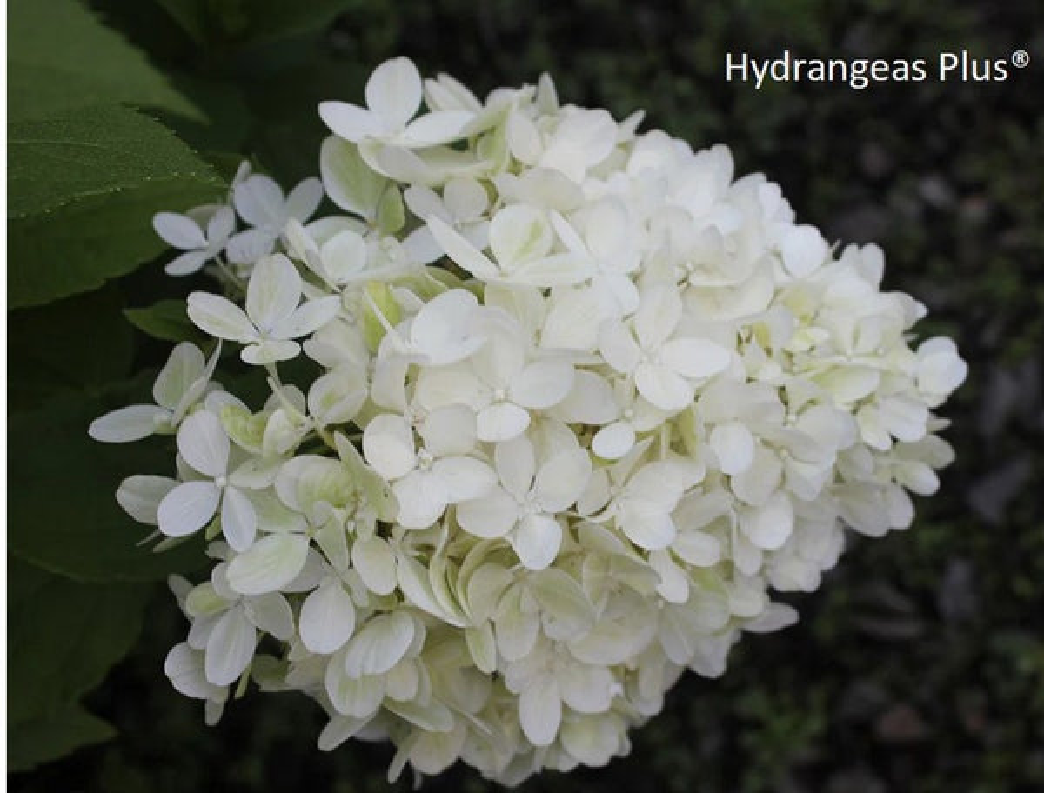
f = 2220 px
- the white flower petal at [268, 564] estimated length: 19 millimetres
